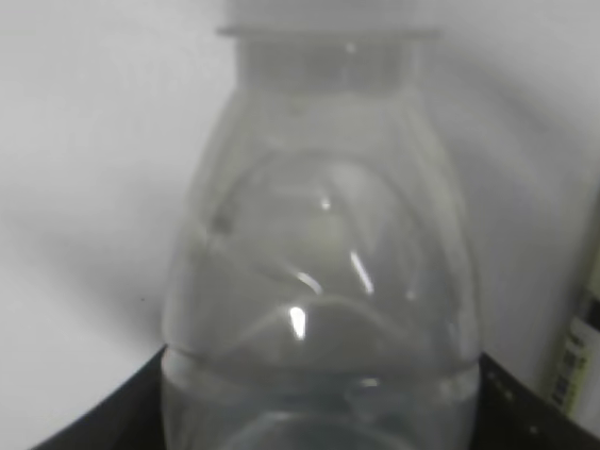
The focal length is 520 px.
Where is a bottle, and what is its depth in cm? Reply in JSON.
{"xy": [271, 250], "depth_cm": 12.8}
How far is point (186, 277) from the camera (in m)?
0.132
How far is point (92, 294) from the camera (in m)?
0.138
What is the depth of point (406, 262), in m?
0.127
